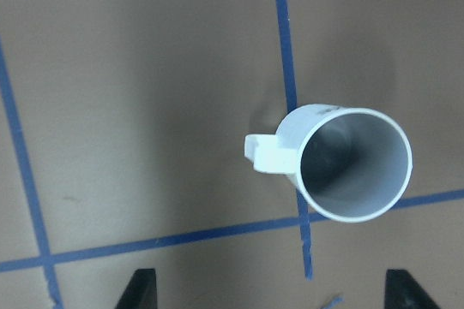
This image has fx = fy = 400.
lateral correction for the cup at x=346, y=157: Right.
fingertips to the cup at x=346, y=157 along approach axis: 21.6cm.
Wrist-cam up/down from the gripper axis toward the cup at x=346, y=157: Up.
